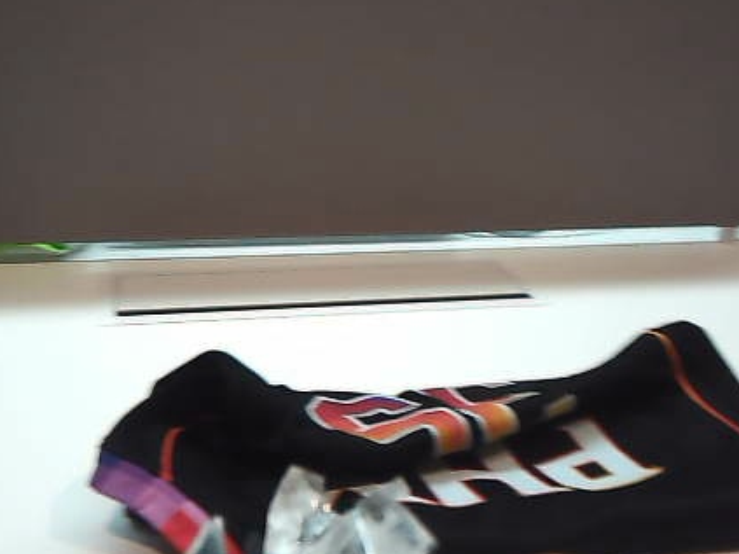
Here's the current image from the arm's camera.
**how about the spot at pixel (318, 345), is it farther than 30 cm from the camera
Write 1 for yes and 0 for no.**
1

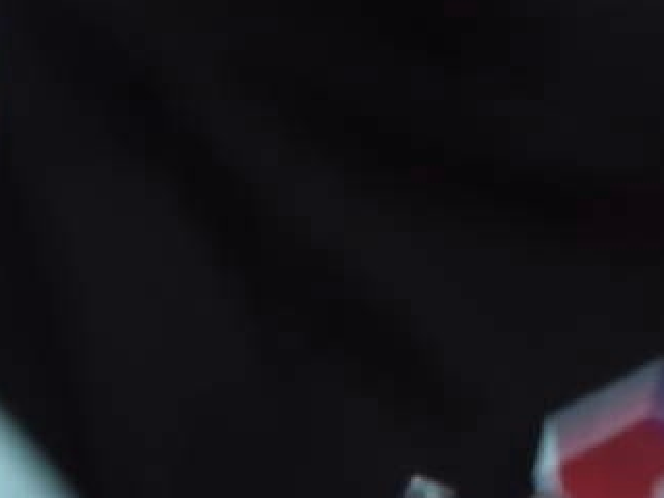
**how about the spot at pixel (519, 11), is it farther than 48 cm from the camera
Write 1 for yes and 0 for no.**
0

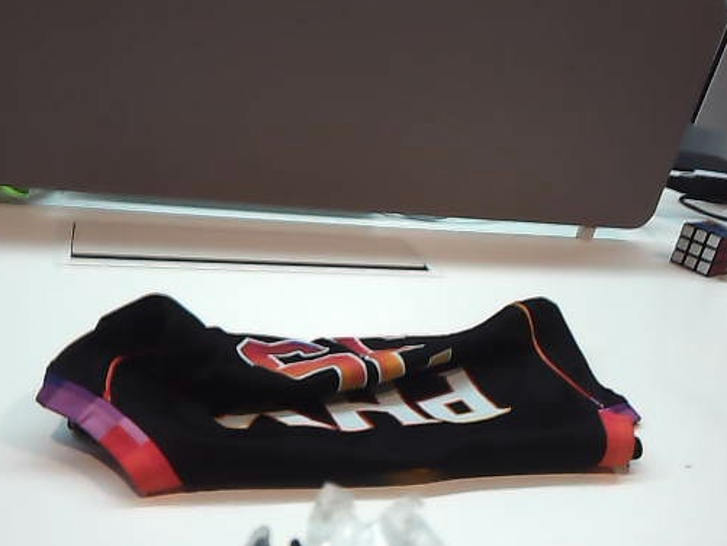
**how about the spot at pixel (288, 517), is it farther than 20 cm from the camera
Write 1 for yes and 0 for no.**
1

